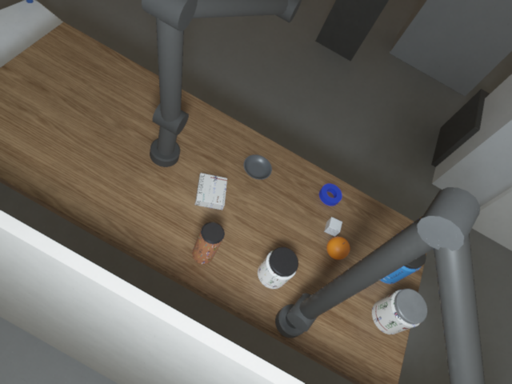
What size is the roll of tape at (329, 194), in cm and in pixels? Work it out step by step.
Actual size ≈ 6.2 cm
Endpoints: (322, 187), (337, 202)
Apparent size = √((337 - 322)² + (202 - 187)²) = 21 px
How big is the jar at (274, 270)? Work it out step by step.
Actual size ≈ 11.0 cm
Endpoints: (262, 283), (293, 252)
Apparent size = √((293 - 262)² + (283 - 252)²) = 44 px
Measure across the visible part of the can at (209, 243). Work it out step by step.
Actual size ≈ 4.7 cm
Endpoints: (198, 238), (217, 247)
Apparent size = √((217 - 198)² + (247 - 238)²) = 21 px
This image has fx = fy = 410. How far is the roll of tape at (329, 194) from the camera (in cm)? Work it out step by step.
Distance = focal length × actual size / apparent size = 410 × 6.2 / 21 = 121.0 cm
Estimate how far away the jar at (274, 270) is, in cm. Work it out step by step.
Distance = focal length × actual size / apparent size = 410 × 11.0 / 44 = 102.5 cm
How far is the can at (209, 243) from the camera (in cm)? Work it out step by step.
Distance = focal length × actual size / apparent size = 410 × 4.7 / 21 = 91.8 cm
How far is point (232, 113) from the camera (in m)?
2.371
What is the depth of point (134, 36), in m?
2.453
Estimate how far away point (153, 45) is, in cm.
246.0
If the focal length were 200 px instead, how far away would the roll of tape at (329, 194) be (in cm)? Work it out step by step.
Distance = focal length × actual size / apparent size = 200 × 6.2 / 21 = 59.0 cm
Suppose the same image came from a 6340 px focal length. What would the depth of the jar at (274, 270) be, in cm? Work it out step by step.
Distance = focal length × actual size / apparent size = 6340 × 11.0 / 44 = 1585.0 cm
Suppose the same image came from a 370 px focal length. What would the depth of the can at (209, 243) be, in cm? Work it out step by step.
Distance = focal length × actual size / apparent size = 370 × 4.7 / 21 = 82.8 cm
